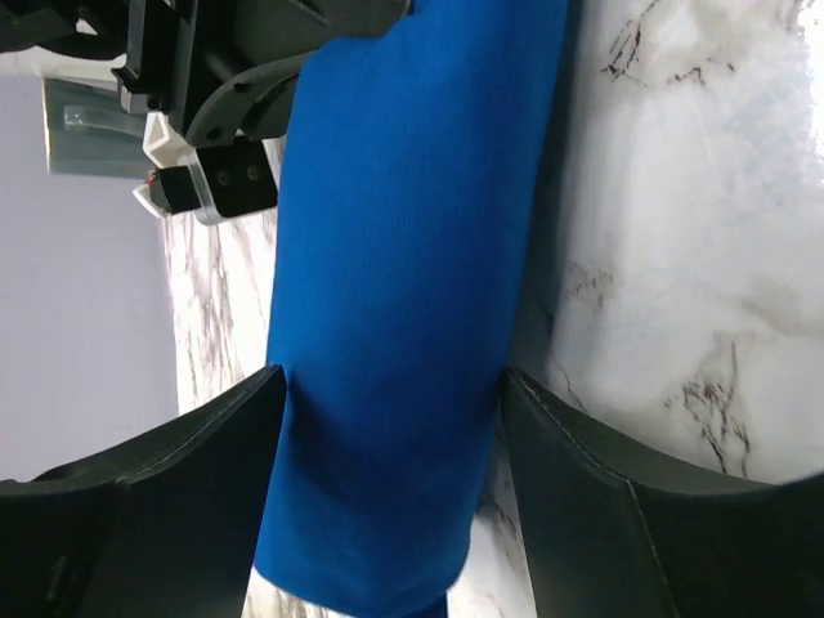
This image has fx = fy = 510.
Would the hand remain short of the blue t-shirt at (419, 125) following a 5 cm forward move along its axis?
no
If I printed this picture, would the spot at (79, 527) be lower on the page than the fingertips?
yes
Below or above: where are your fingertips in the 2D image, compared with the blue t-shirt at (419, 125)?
below
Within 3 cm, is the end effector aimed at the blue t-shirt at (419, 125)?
no
